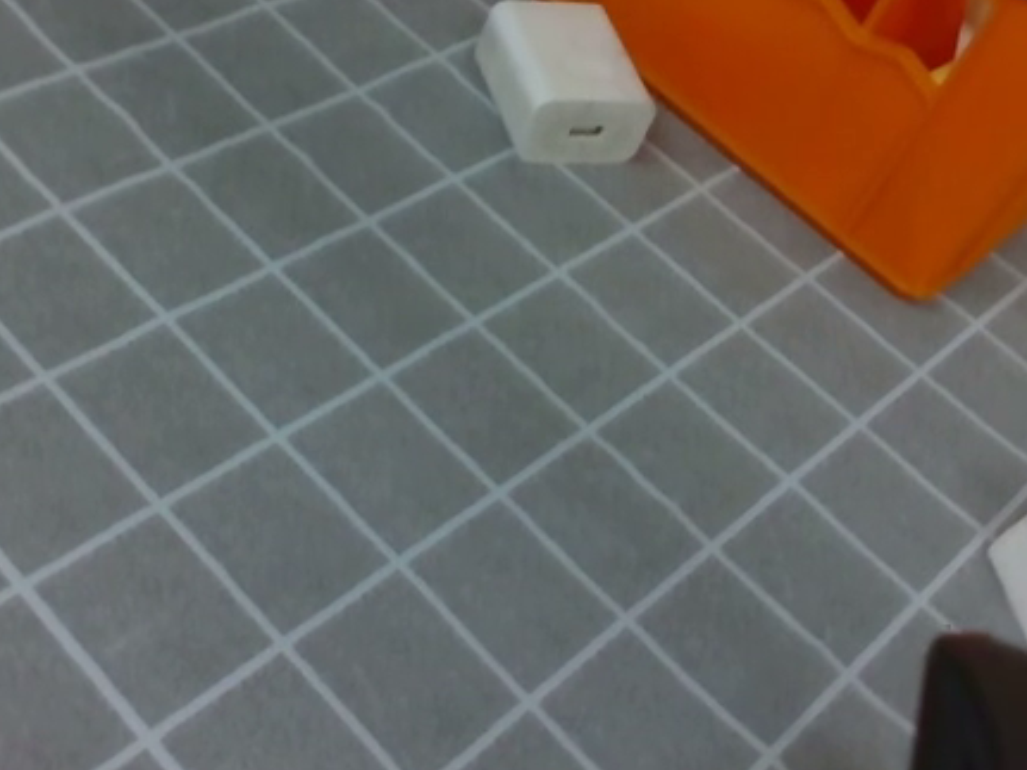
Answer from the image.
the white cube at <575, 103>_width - 49 mm
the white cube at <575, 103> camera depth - 482 mm
